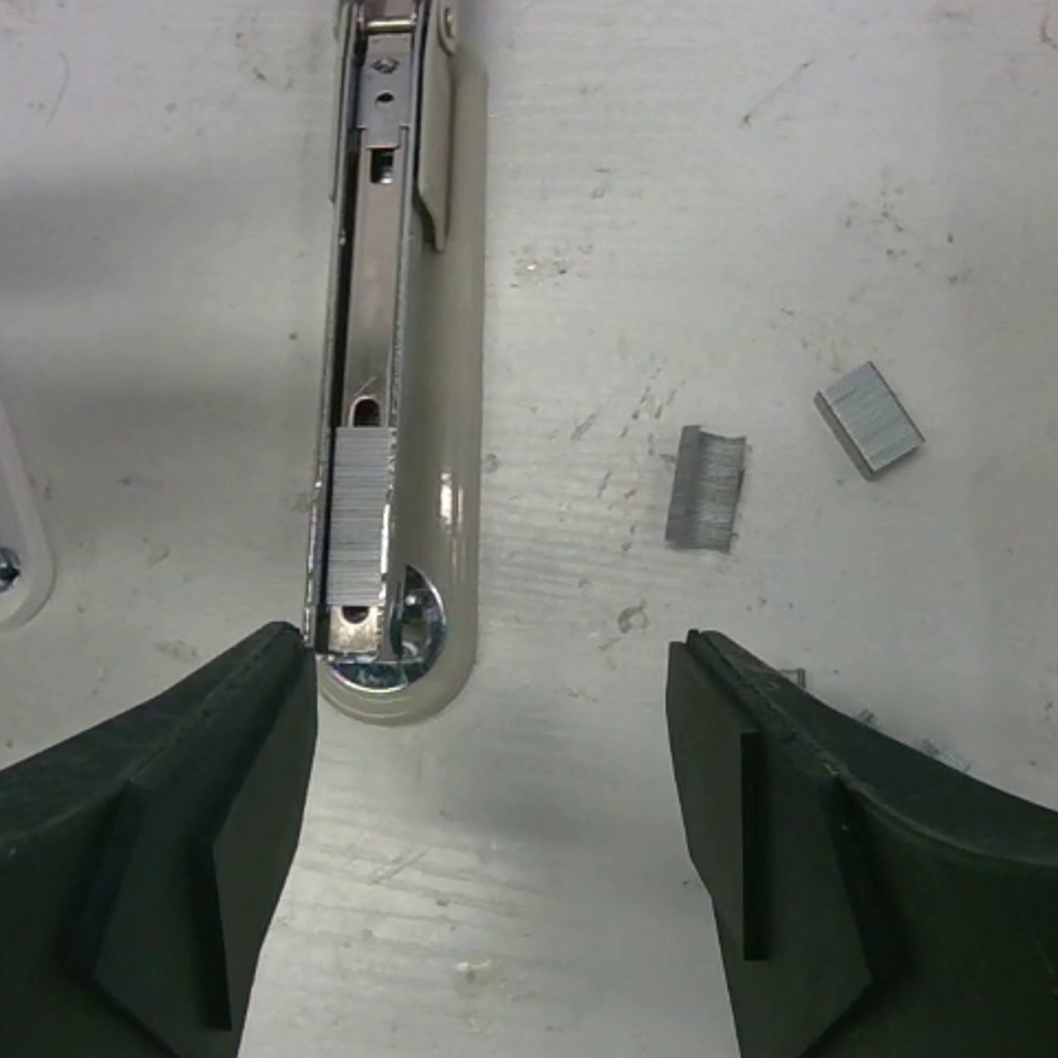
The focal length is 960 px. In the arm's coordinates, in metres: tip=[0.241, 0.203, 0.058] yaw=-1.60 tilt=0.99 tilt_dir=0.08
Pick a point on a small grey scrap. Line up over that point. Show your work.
Small grey scrap: at (862, 413)
Going straight down, the gripper lands at: (536, 641)
Offset right in the image ≈ 0.068 m
Offset up in the image ≈ 0.047 m
Image right, in the arm's axes = (cos(yaw), sin(yaw)) = (cos(-1.60), sin(-1.60)) = (-0.029, -1.000)
Image up, in the arm's axes = (-sin(yaw), cos(yaw)) = (1.000, -0.029)
Move = offset right × image right + offset up × image up = 0.068 × (-0.029, -1.000) + 0.047 × (1.000, -0.029) = (0.045, -0.069) m
New position = tip + move = (0.241, 0.203) + (0.045, -0.069) = (0.286, 0.134) m
Length of the move = √(0.045² + (-0.069)²) = 0.082 m
Lined up to begin with (within 0.02 m)? 0.082 ≥ 0.02, so no
